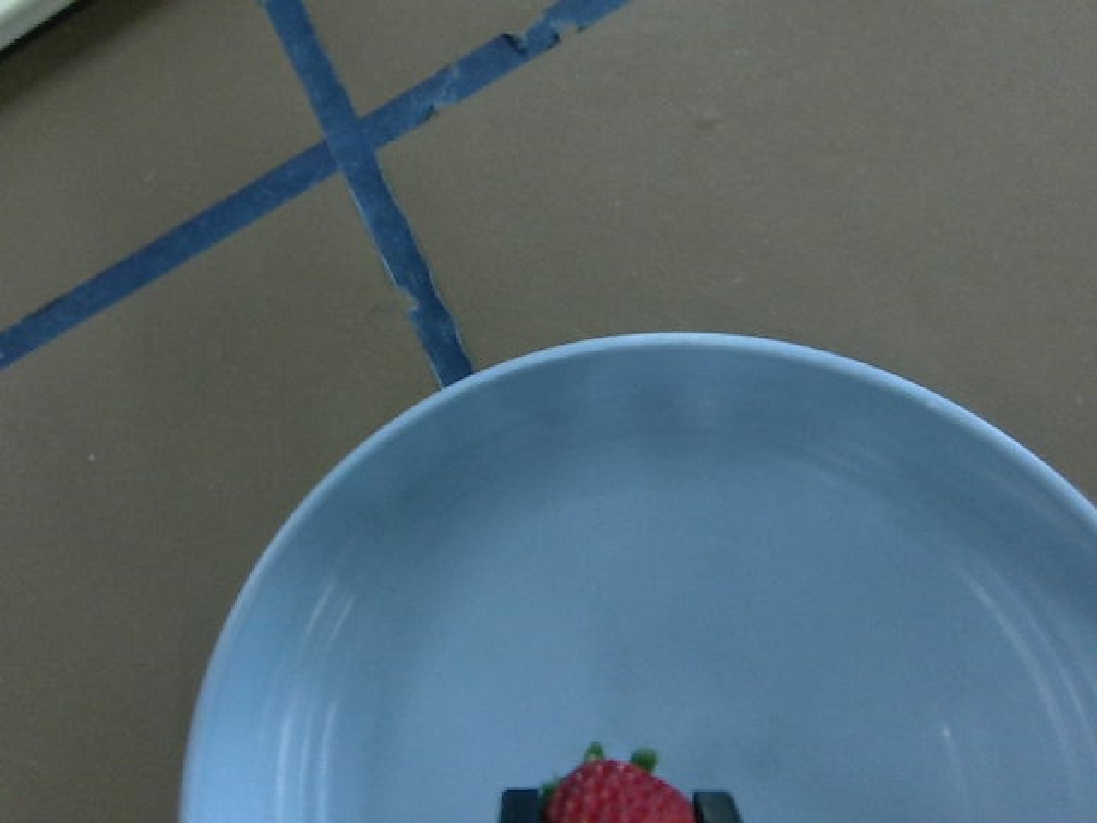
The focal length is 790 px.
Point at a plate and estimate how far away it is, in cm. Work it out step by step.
Pixel: (744, 556)
Edges: (639, 336), (639, 744)
Size in pixels = 744 − 336 = 408 px
Physical size ≈ 8.7 cm
Depth = focal length × physical size ÷ size in pixels = 790 × 8.7 ÷ 408 = 16.8 cm
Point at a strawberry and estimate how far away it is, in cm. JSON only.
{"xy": [604, 789], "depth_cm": 14.0}
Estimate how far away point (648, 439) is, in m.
0.17
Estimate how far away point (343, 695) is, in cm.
17.8
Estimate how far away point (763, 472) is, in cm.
16.6
